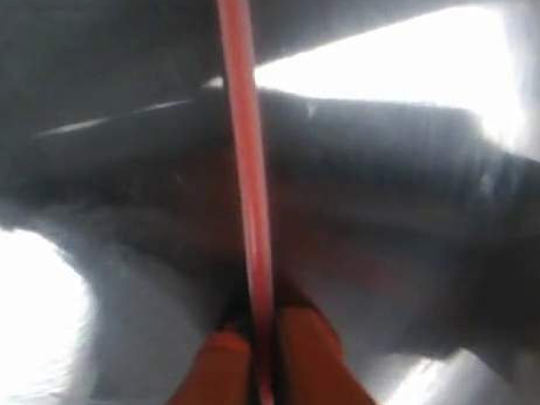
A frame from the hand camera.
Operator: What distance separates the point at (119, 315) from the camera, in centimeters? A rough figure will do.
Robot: 11 centimeters
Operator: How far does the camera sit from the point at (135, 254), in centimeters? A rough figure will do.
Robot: 10 centimeters
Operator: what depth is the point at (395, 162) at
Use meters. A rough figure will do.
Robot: 0.10 meters
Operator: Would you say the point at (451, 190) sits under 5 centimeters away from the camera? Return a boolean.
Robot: false
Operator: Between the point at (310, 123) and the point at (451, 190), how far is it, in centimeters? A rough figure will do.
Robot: 3 centimeters
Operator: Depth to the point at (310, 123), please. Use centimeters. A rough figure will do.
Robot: 10 centimeters
